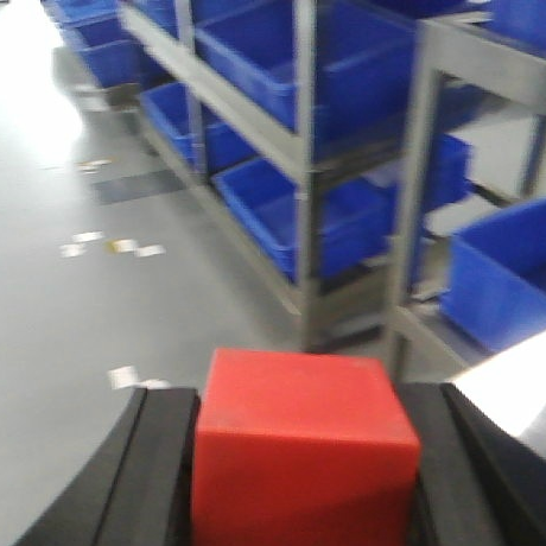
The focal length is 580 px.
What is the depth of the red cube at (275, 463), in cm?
8.7
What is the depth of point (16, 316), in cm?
158.2
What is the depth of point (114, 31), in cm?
258.5
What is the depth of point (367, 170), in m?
1.320
